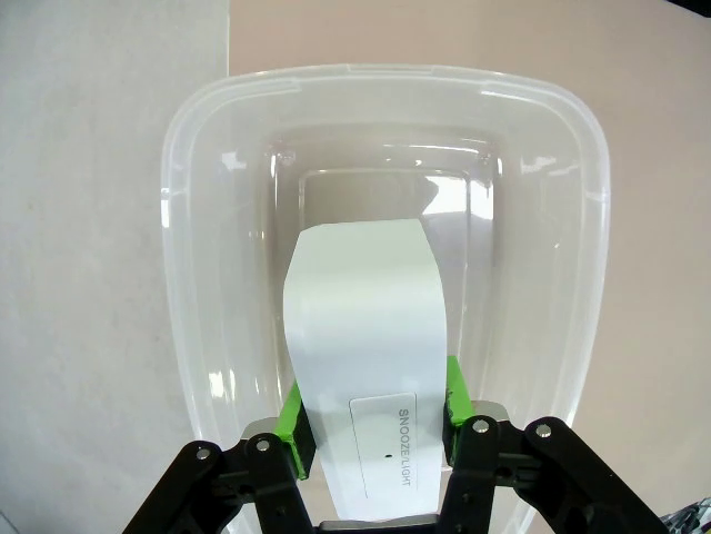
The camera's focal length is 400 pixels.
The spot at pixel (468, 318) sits 28.8 centimeters from the camera.
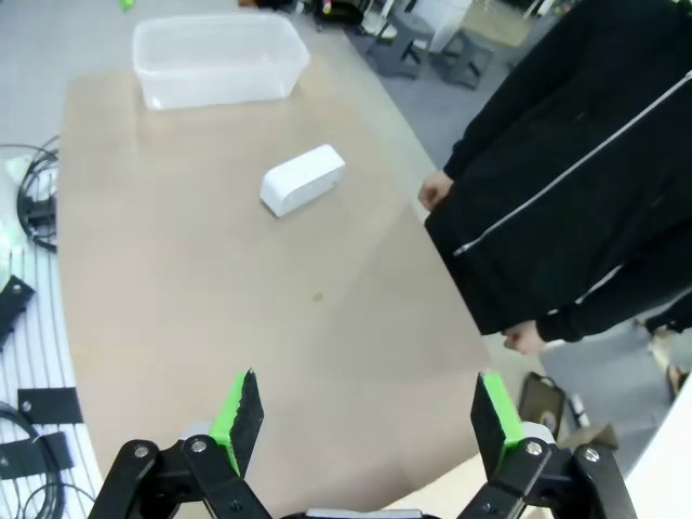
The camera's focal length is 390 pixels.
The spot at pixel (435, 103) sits 250.4 centimeters from the camera.
